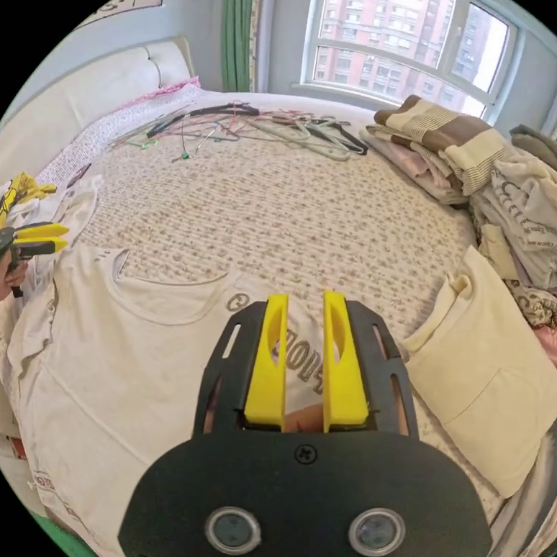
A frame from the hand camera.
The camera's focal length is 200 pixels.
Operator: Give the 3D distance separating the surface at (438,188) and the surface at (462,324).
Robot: 419 millimeters.
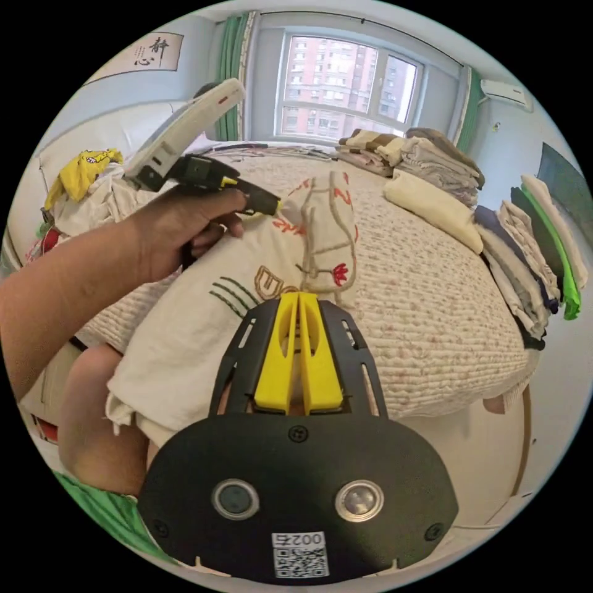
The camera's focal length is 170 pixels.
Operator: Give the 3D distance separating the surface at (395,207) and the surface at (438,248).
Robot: 204 millimeters.
